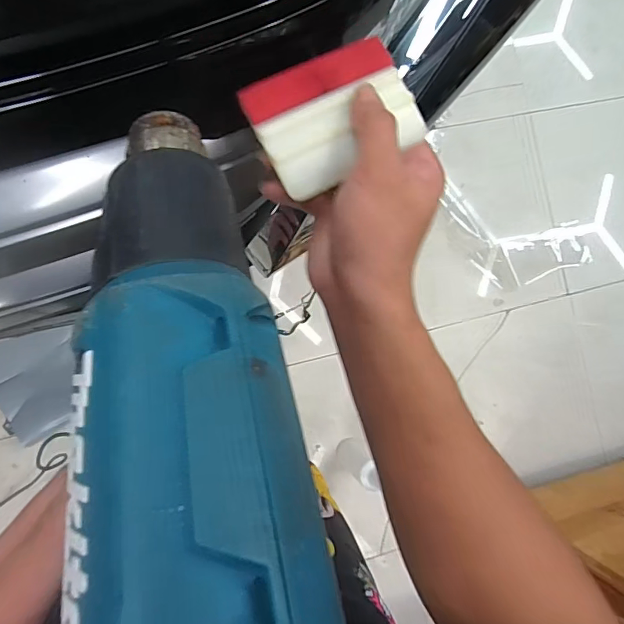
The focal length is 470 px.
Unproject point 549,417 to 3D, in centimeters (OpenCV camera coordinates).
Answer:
(74.1, 32.2, 166.6)

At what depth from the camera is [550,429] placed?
1676 millimetres

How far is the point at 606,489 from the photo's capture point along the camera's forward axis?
1.64 meters

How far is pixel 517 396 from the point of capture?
1.62 metres

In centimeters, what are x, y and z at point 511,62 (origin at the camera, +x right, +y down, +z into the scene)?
(58.7, -75.8, 142.2)

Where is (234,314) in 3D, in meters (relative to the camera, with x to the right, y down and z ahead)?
(-0.024, 0.000, 0.140)

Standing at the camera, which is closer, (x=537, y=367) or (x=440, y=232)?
(x=440, y=232)

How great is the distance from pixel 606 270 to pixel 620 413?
0.48m

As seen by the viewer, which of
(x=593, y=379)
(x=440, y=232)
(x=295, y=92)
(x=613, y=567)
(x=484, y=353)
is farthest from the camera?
(x=593, y=379)

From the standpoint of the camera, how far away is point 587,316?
1693mm

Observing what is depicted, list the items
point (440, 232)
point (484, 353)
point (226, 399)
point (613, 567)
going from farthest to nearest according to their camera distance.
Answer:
point (484, 353) > point (440, 232) > point (613, 567) > point (226, 399)

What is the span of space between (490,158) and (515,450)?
950 mm

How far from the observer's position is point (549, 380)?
168.4 cm

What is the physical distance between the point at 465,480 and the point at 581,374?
5.368 ft

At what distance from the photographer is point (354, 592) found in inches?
20.71

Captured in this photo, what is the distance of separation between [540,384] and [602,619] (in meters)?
1.48

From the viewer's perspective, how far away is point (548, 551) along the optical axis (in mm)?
291

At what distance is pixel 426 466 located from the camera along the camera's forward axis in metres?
0.29

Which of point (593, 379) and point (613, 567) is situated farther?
point (593, 379)

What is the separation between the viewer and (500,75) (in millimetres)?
1453

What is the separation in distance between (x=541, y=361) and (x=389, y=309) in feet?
5.12

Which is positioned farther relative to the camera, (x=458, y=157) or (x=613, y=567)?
(x=458, y=157)

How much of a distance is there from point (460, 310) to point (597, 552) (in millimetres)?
645
